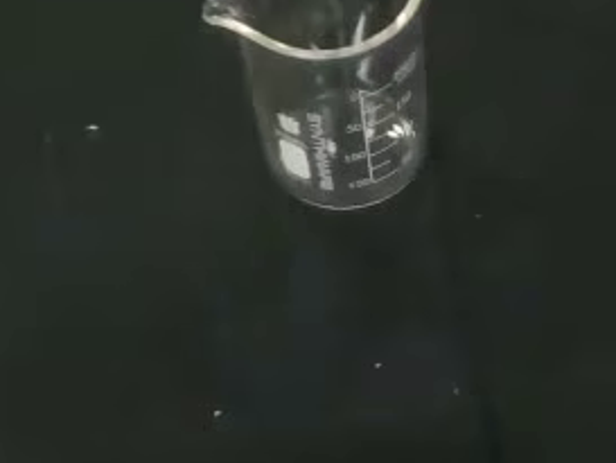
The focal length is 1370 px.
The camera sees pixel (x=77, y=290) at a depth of 52.6 centimeters.
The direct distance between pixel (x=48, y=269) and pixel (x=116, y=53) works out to 10.4 centimeters.
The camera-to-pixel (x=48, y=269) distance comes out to 53.2 centimeters.
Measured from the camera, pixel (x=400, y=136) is 50.4 centimeters away.
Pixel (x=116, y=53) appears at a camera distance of 58.5 centimeters.
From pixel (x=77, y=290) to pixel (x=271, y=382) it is 8.4 centimeters.
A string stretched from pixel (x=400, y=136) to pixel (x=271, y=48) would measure 7.1 centimeters.
